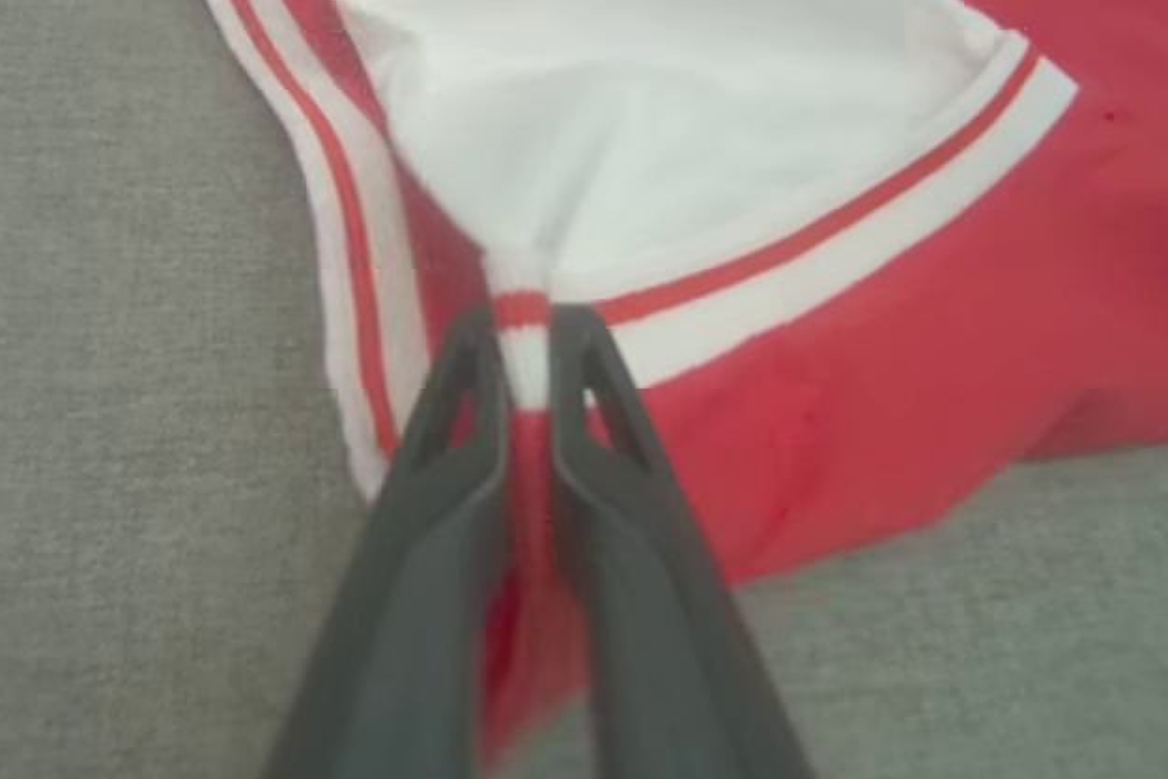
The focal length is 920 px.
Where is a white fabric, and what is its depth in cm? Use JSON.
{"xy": [666, 53], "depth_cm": 16.9}
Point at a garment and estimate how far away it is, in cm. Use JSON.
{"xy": [1023, 137], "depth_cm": 17.6}
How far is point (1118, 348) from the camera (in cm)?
16.3
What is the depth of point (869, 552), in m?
0.147
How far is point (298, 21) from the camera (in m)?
0.176
